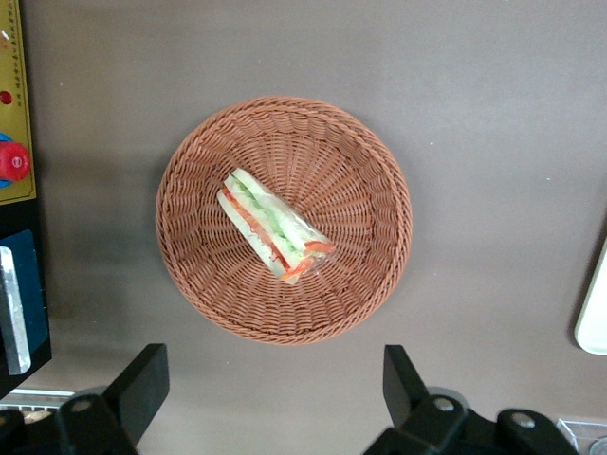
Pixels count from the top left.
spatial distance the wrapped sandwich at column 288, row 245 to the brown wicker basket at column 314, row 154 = 13 centimeters
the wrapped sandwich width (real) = 6 centimeters
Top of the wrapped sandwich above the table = 13 centimeters
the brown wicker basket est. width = 29 centimeters
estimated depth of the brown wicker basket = 44 centimeters
